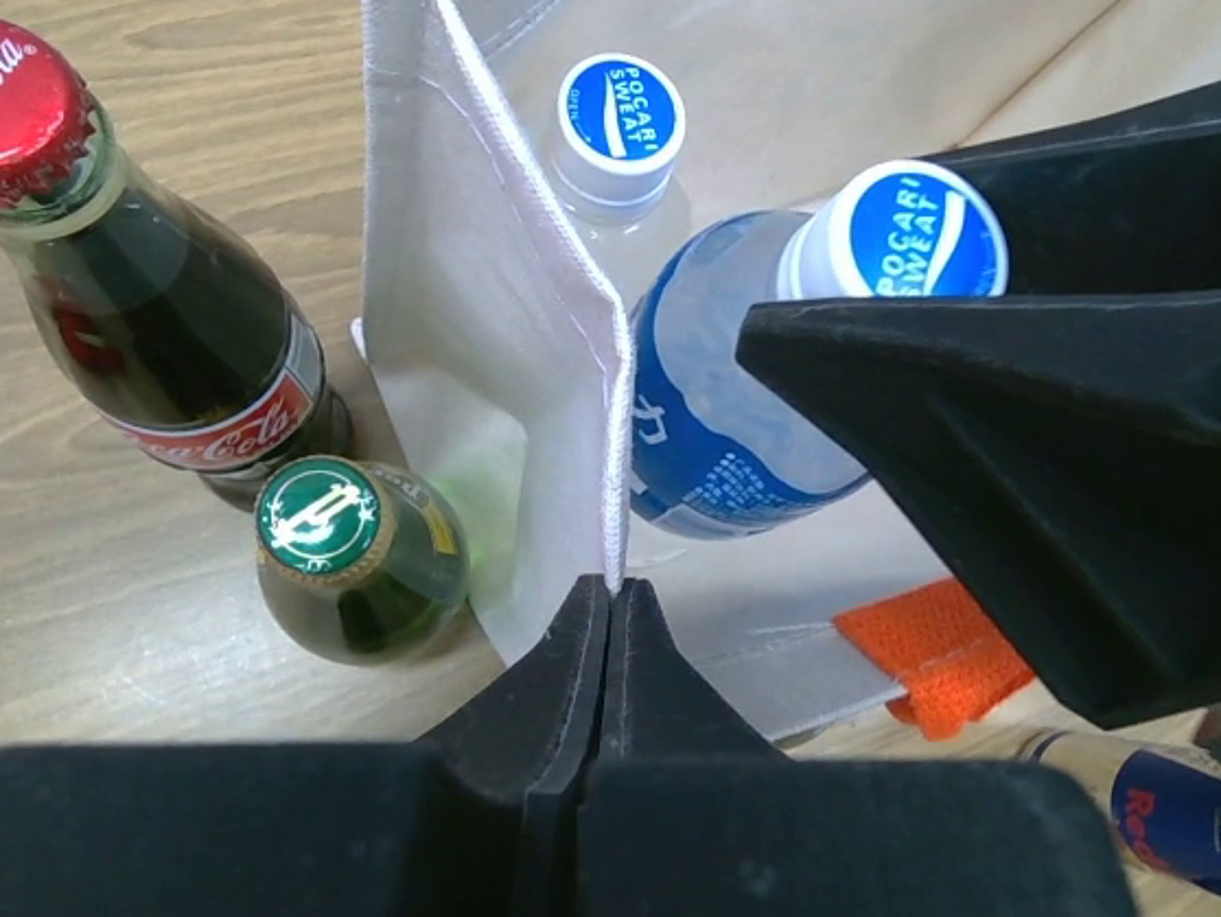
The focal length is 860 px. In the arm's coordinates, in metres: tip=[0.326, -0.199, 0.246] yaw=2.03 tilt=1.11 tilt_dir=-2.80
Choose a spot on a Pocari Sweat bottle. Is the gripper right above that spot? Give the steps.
Pocari Sweat bottle: at (731, 462)
Where the gripper would land: (512, 648)
Error right in the image ~ 0.023 m
Error up in the image ~ 0.026 m
Image right, in the arm's axes = (cos(yaw), sin(yaw)) = (cos(2.03), sin(2.03)) = (-0.443, 0.896)
Image up, in the arm's axes = (-sin(yaw), cos(yaw)) = (-0.896, -0.443)
Move = error right * image right + error up * image up = 0.023 * (-0.443, 0.896) + 0.026 * (-0.896, -0.443) = (-0.033, 0.009) m
Goal = tip + move = (0.326, -0.199) + (-0.033, 0.009) = (0.293, -0.190) m
Distance to move = sqrt((-0.033)**2 + 0.009**2) = 0.034 m
Lined up (within 0.02 m)? 0.034 >= 0.02, so no
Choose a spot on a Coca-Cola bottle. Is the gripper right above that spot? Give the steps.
Coca-Cola bottle: at (163, 316)
Where the gripper would land: (512, 648)
Error right in the image ~ -0.090 m
Error up in the image ~ 0.060 m
Image right, in the arm's axes = (cos(yaw), sin(yaw)) = (cos(2.03), sin(2.03)) = (-0.443, 0.896)
Image up, in the arm's axes = (-sin(yaw), cos(yaw)) = (-0.896, -0.443)
Move = error right * image right + error up * image up = -0.090 * (-0.443, 0.896) + 0.060 * (-0.896, -0.443) = (-0.014, -0.107) m
Goal = tip + move = (0.326, -0.199) + (-0.014, -0.107) = (0.312, -0.306) m
Distance to move = sqrt((-0.014)**2 + (-0.107)**2) = 0.108 m
Lined up (within 0.02 m)? 0.108 >= 0.02, so no
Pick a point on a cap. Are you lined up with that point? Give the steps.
Cap: at (906, 228)
Where the gripper would land: (512, 648)
Error right in the image ~ 0.035 m
Error up in the image ~ 0.051 m
Image right, in the arm's axes = (cos(yaw), sin(yaw)) = (cos(2.03), sin(2.03)) = (-0.443, 0.896)
Image up, in the arm's axes = (-sin(yaw), cos(yaw)) = (-0.896, -0.443)
Move = error right * image right + error up * image up = 0.035 * (-0.443, 0.896) + 0.051 * (-0.896, -0.443) = (-0.061, 0.009) m
Goal = tip + move = (0.326, -0.199) + (-0.061, 0.009) = (0.265, -0.190) m
Distance to move = sqrt((-0.061)**2 + 0.009**2) = 0.062 m
Lined up (within 0.02 m)? 0.062 >= 0.02, so no
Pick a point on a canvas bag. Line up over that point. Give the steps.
Canvas bag: at (826, 64)
Where the gripper would land: (512, 648)
Error right in the image ~ 0.101 m
Error up in the image ~ 0.213 m
Image right, in the arm's axes = (cos(yaw), sin(yaw)) = (cos(2.03), sin(2.03)) = (-0.443, 0.896)
Image up, in the arm's axes = (-sin(yaw), cos(yaw)) = (-0.896, -0.443)
Move = error right * image right + error up * image up = 0.101 * (-0.443, 0.896) + 0.213 * (-0.896, -0.443) = (-0.236, -0.004) m
Goal = tip + move = (0.326, -0.199) + (-0.236, -0.004) = (0.090, -0.203) m
Distance to move = sqrt((-0.236)**2 + (-0.004)**2) = 0.236 m
Already lined up (within 0.02 m)? 0.236 >= 0.02, so no
